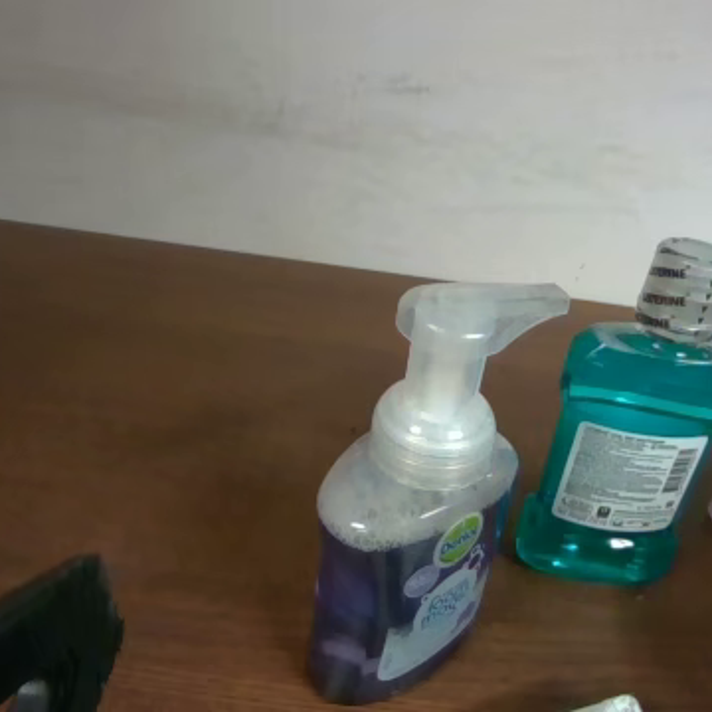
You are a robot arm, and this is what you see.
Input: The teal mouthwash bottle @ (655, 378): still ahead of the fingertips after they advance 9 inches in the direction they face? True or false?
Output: false
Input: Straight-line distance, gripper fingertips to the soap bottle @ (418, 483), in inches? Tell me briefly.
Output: Roughly 4.3 inches.
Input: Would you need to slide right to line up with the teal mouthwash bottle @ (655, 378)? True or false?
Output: true
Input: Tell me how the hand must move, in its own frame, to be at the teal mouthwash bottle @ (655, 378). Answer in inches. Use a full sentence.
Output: It's 3.6 inches to the right, 1.9 inches down and 6.2 inches forward in the gripper's frame.
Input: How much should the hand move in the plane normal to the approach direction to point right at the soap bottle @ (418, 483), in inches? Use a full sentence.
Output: Move the gripper 0.1 inches to the left and 2.1 inches down.
